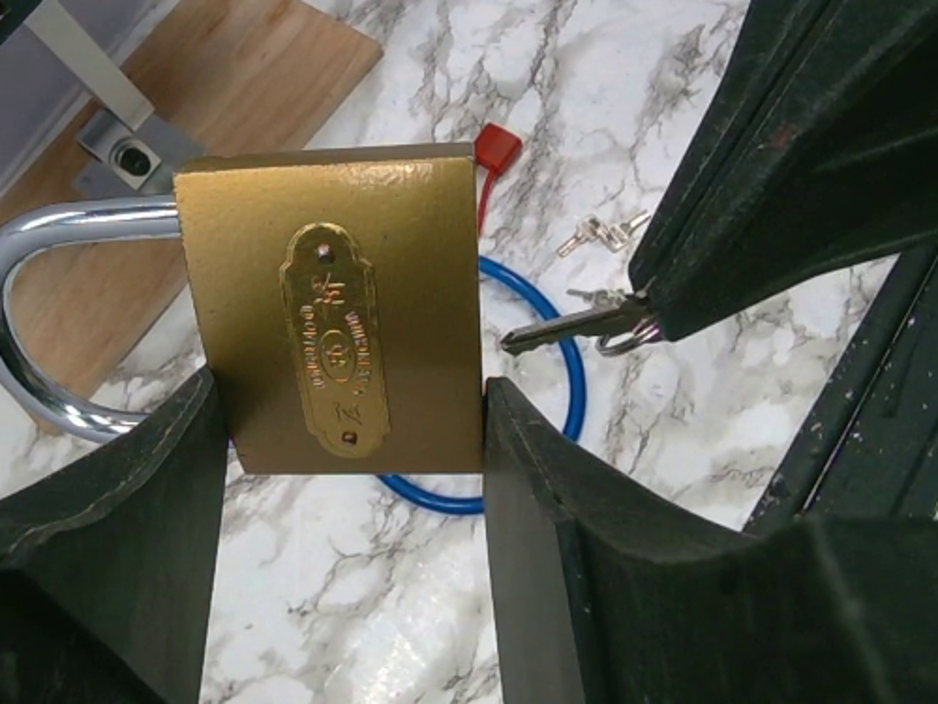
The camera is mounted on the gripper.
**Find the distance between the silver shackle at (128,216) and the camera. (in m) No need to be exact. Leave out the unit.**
0.13

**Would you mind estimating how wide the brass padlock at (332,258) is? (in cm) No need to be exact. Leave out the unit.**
5

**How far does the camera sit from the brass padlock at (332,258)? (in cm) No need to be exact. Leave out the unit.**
12

